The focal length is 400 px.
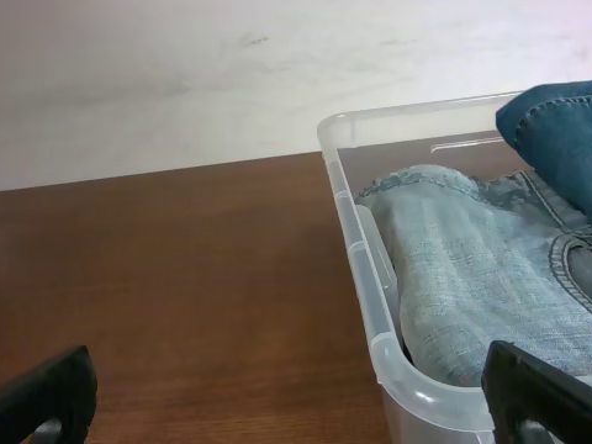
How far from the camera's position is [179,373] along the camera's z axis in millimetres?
306

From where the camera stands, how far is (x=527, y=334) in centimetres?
19.2

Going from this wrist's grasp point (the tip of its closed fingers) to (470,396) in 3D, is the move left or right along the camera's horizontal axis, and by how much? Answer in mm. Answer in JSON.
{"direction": "right", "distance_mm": 58}

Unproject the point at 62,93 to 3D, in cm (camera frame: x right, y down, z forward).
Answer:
(-33.7, -18.6, 57.0)

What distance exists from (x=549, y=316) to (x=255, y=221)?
331 millimetres

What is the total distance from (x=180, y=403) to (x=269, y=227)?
0.22 meters

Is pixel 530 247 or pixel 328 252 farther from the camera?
pixel 328 252

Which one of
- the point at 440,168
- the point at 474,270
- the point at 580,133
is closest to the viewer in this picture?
the point at 474,270

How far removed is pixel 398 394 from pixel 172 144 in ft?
1.83

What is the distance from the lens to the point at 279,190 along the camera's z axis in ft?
1.75

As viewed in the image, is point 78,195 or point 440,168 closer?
point 440,168

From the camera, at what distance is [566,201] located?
28.3 centimetres

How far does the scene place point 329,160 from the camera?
282 mm

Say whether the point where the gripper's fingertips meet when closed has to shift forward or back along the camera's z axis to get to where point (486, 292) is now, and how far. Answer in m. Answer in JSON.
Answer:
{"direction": "forward", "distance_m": 0.123}

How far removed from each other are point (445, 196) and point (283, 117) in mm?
364

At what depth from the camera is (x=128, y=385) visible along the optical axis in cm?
30.1

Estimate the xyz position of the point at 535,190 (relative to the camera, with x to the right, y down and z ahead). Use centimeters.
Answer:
(18.3, -2.4, 30.6)

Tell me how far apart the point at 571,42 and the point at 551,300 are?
50.9 cm

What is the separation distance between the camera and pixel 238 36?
1.756ft

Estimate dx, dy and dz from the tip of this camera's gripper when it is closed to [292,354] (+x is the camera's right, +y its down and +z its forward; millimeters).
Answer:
(0, 68, 214)

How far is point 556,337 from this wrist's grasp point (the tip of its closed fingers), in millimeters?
159

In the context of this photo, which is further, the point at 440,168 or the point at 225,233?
the point at 225,233

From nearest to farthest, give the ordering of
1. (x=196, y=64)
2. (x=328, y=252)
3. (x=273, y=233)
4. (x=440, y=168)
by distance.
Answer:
(x=440, y=168)
(x=328, y=252)
(x=273, y=233)
(x=196, y=64)

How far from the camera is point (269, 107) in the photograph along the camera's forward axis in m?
0.59

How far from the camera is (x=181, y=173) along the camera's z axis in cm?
62.1

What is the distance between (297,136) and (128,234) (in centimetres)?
28.4

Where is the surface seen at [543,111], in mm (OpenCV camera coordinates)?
(189, -84, 305)
